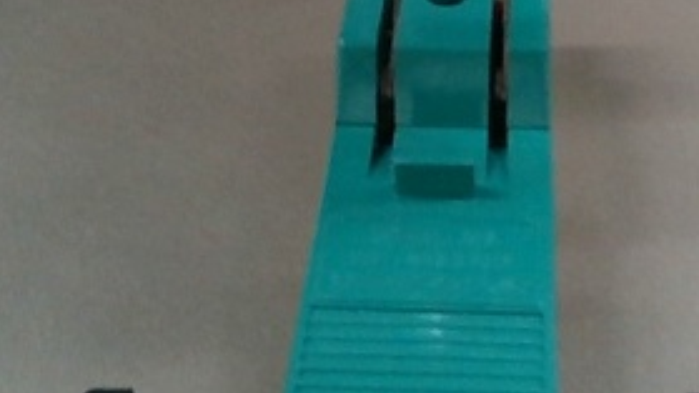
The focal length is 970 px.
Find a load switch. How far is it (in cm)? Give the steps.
Pixel: (427, 304)
Edge pixels: (319, 206), (554, 206)
Span in pixels = 554 − 319 = 235 px
Real span ≈ 4.2 cm
Depth = focal length × real span ÷ span in pixels = 970 × 4.2 ÷ 235 = 17.3 cm
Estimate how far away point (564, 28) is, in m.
0.261
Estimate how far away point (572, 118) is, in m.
0.236
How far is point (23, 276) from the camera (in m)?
0.204
